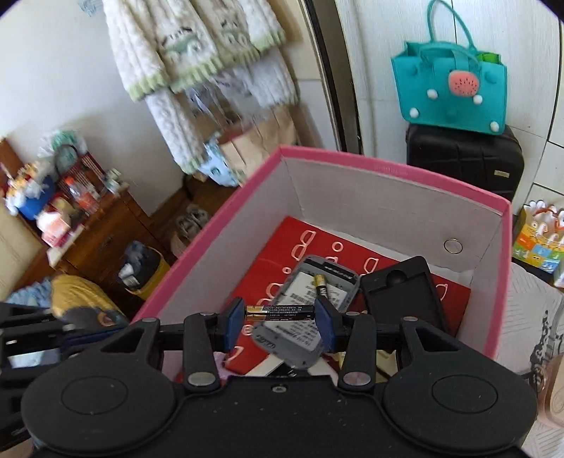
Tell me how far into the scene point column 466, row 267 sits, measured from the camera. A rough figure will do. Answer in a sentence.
Seen from the camera, point column 466, row 267 lies at a depth of 20 centimeters.
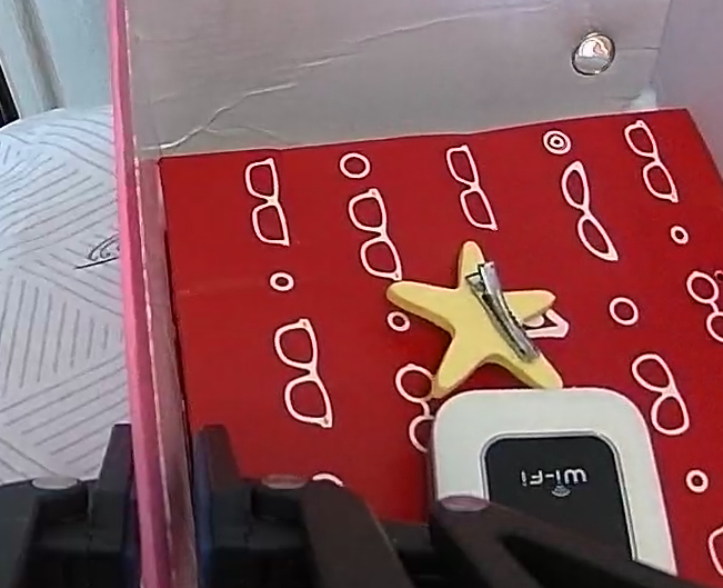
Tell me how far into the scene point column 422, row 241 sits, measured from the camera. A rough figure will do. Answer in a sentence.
Seen from the camera, point column 422, row 241 lies at a depth of 26 centimeters.
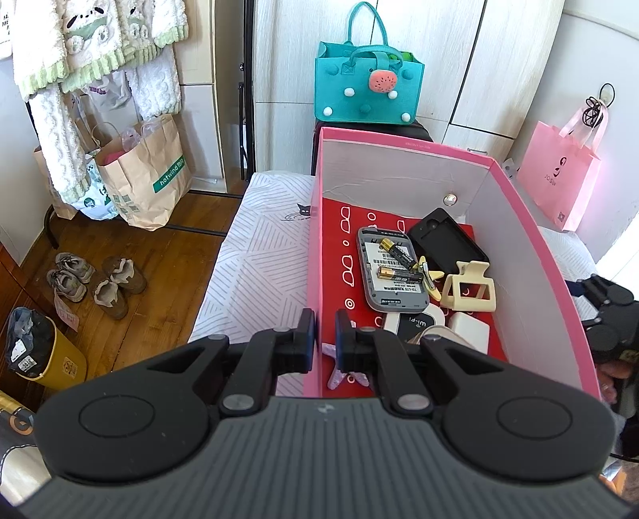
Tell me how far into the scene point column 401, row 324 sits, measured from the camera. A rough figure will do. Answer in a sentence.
Seen from the camera, point column 401, row 324 lies at a depth of 24 centimeters.
